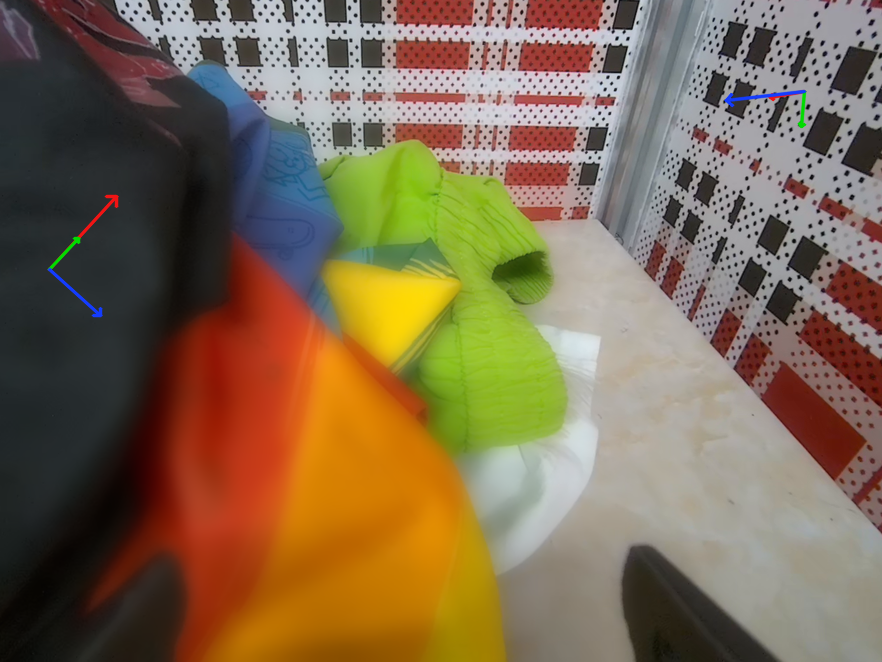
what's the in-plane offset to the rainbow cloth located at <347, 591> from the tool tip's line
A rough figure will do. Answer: 1 centimetre to the left / 3 centimetres down
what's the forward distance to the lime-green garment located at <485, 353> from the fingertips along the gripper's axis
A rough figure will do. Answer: 11 centimetres
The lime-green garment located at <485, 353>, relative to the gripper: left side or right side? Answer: right
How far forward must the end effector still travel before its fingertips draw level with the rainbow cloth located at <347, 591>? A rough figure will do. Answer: 2 centimetres
